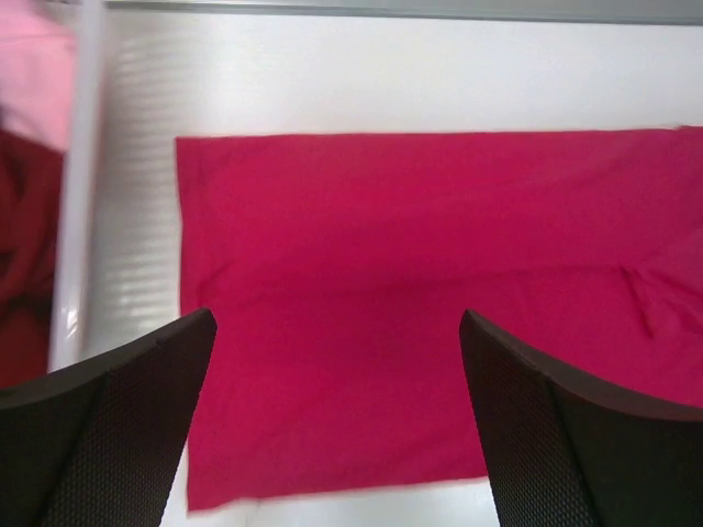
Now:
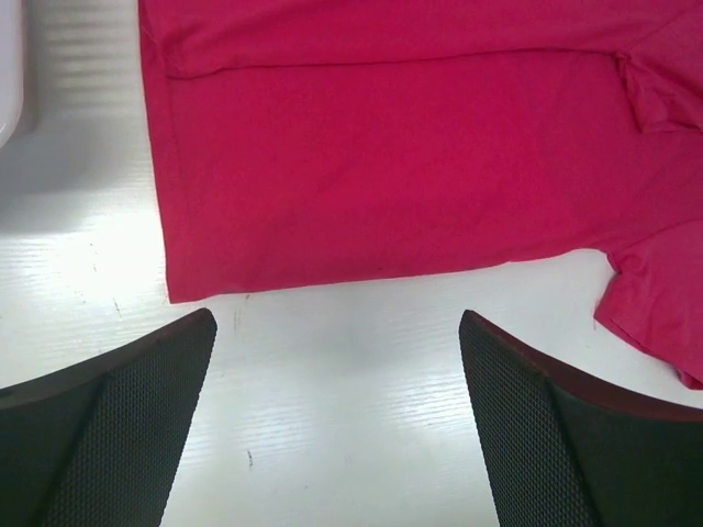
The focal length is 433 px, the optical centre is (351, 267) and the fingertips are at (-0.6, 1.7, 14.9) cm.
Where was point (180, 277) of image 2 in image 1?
[199, 486]
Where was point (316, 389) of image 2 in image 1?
out of view
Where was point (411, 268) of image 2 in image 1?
[415, 475]
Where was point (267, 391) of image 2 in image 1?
out of view
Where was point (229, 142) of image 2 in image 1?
[251, 362]
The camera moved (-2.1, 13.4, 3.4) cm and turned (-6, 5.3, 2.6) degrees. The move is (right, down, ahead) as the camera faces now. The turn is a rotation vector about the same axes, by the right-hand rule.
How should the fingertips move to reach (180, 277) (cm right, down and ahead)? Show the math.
In image 1: (199, 486)
Lens distortion: small
With the camera's turn undone = (199, 486) rotated by (6, -5.3, -2.6) degrees = (170, 446)
Parallax in y = 446 - 277 = 169 px
Pixels from centre = 446 - 267 = 179 px
Depth = (focal length * move down - pixels from centre * move ahead) / parallax = (433 * 13.4 - 179 * 3.4) / 169 = (5802.2 - 608.6) / 169 = 5193.6 / 169 = 30.7 cm
Right of the camera = (x - centre x) * depth / focal length = (180 - 351) * 30.7 / 433 = -12.1 cm
Down from the camera = (y - centre y) * depth / focal length = (277 - 267) * 30.7 / 433 = 0.7 cm
From the fingertips = (right, down, depth) - fingertips = (-12.1, 0.7, 30.7) - (-0.6, 1.7, 14.9) = (-11.5, -1.0, 15.8) cm
Between the fingers? no
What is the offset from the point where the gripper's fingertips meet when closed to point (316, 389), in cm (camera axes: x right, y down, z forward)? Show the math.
In image 1: out of view, so can't triangulate
Depth: about 33.5 cm
Right of the camera = (x - centre x) * depth / focal length = (316 - 351) * 33.5 / 433 = -2.7 cm
Down from the camera = (y - centre y) * depth / focal length = (389 - 267) * 33.5 / 433 = 9.4 cm
From the fingertips = (right, down, depth) - fingertips = (-2.7, 9.4, 33.5) - (-0.6, 1.7, 14.9) = (-2.1, 7.7, 18.6) cm
Between the fingers? no
